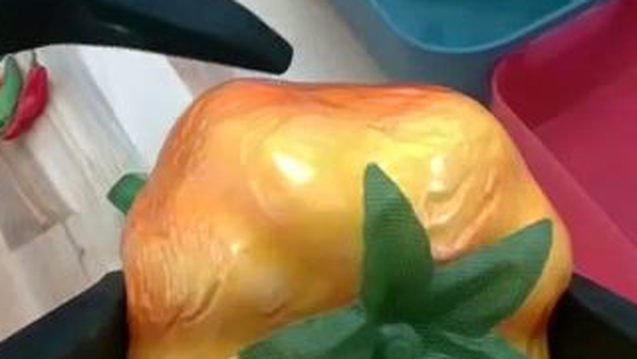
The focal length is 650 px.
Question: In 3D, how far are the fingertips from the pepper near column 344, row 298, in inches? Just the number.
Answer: 1.0

